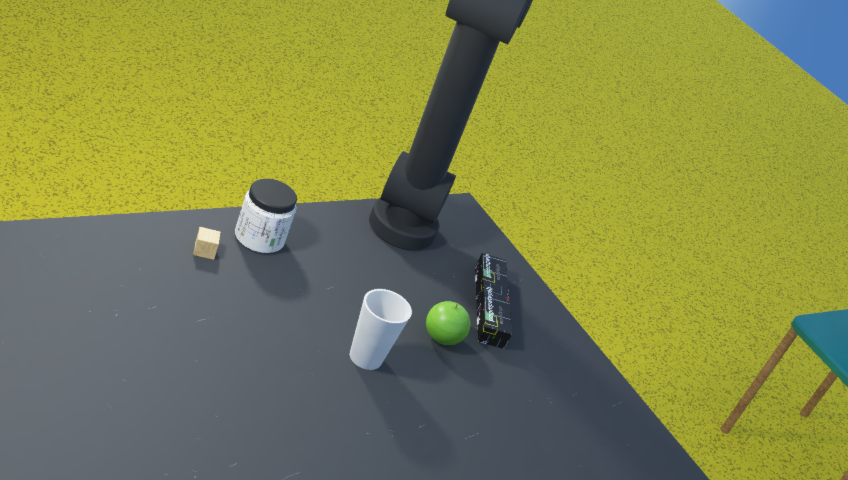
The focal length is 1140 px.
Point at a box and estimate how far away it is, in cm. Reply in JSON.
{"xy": [492, 301], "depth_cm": 191.0}
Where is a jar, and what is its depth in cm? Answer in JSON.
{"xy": [266, 216], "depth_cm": 180.9}
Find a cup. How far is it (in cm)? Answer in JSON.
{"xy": [378, 327], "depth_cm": 166.4}
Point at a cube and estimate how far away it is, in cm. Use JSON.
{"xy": [206, 243], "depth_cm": 178.4}
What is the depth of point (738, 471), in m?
3.37
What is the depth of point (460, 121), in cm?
183.8
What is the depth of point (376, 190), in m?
3.90
